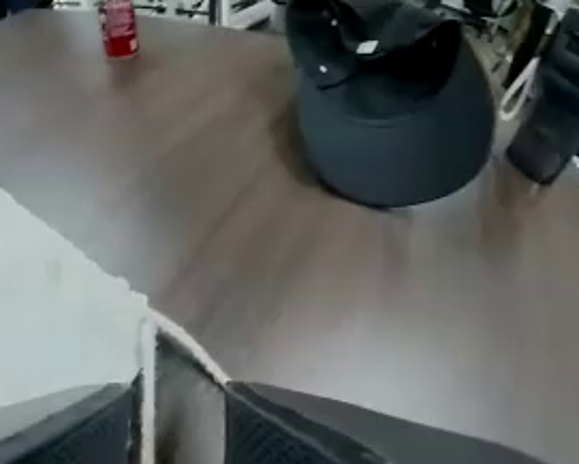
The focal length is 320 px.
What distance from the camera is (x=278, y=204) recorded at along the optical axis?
0.24m

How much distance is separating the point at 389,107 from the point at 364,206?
135 millimetres

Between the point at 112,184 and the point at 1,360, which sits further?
the point at 112,184

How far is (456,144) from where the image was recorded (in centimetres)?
23.7

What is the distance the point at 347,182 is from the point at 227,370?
0.16 m

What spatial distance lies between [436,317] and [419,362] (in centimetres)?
3.6

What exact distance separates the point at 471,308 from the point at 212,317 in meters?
0.17

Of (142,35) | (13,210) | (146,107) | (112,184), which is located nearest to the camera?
(13,210)

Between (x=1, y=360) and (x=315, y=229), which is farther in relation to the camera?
(x=315, y=229)

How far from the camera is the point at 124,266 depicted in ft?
0.58

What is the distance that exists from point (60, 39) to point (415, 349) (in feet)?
2.12

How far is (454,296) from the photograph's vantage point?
224mm

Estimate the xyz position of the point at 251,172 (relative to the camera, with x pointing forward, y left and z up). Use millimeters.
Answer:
(259, 30, 49)

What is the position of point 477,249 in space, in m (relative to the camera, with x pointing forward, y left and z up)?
(0.260, -0.152, -0.014)

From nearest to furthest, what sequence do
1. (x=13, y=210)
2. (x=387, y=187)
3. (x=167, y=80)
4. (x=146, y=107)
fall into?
(x=13, y=210) < (x=387, y=187) < (x=146, y=107) < (x=167, y=80)

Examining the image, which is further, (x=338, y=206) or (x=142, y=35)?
(x=142, y=35)

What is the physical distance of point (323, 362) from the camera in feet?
0.57

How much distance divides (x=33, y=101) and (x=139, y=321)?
0.32m

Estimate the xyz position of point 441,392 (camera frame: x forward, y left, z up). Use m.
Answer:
(0.177, -0.090, -0.088)

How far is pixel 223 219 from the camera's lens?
0.723 feet

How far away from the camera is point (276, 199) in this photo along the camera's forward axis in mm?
244

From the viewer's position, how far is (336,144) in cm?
27.4

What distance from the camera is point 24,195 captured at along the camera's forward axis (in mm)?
190
